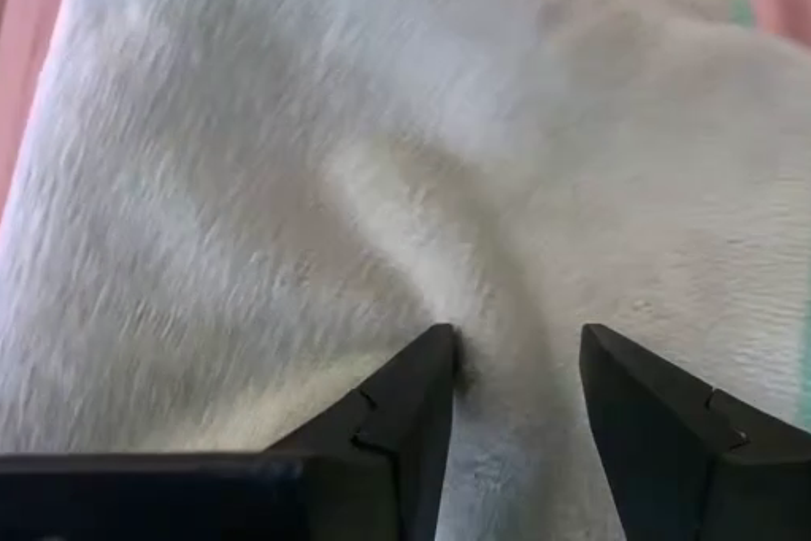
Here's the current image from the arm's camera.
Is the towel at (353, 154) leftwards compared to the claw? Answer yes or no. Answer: yes
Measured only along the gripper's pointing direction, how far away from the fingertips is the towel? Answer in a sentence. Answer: To be level with the towel, the gripper must still advance 31 mm.
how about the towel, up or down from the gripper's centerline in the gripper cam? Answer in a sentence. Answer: In the camera picture, the vertical way to aim at the towel is up.
